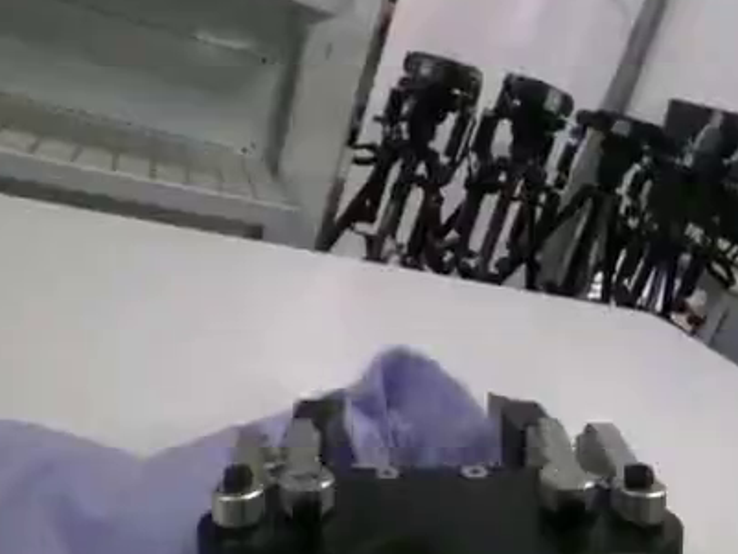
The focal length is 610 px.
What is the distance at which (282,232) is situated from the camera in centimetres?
105.0

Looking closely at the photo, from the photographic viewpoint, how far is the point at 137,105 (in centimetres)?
123.0

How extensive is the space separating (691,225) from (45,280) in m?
1.55

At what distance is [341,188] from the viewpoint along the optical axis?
3.086ft

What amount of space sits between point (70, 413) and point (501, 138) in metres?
1.20

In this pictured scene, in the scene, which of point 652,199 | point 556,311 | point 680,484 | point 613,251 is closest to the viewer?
point 680,484

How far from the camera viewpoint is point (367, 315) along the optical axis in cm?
53.7

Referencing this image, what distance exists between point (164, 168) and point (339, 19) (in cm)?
39.8

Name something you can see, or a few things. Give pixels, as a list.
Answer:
- lavender T-shirt [13, 508]

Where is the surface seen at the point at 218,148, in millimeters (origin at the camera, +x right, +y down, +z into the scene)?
(-320, -274, 1293)

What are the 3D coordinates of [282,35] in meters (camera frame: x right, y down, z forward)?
(-0.181, -0.505, 1.263)

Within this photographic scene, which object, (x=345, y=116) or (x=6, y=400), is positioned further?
(x=345, y=116)

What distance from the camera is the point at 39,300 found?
39.4cm

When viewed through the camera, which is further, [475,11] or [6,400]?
[475,11]

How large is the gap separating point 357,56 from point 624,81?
1.29m

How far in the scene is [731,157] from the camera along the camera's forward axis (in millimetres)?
1722

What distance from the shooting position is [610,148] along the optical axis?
56.19 inches

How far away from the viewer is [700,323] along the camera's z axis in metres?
1.51
